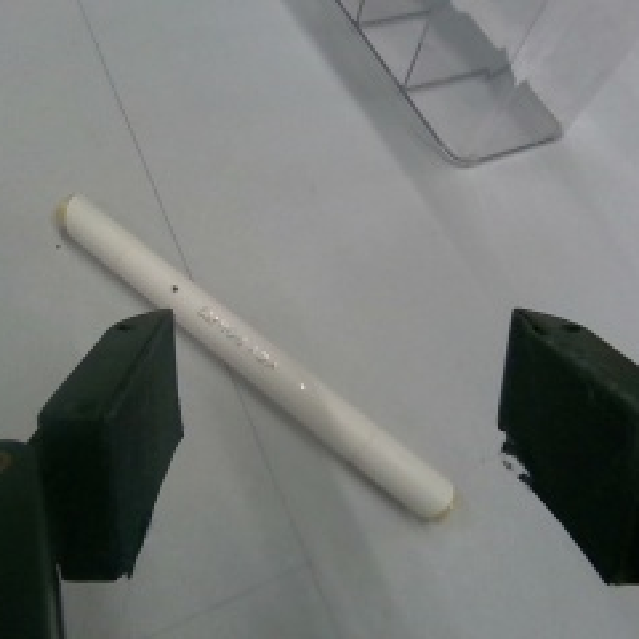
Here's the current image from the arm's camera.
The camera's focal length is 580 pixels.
[request] Scanning the photo from its right edge to its left, does the centre come before or after the box seen at (469, 67)?
[reply] after
[request] If the camera had to face the box seen at (469, 67) squarely, which way would it rotate, left or right?
[reply] right
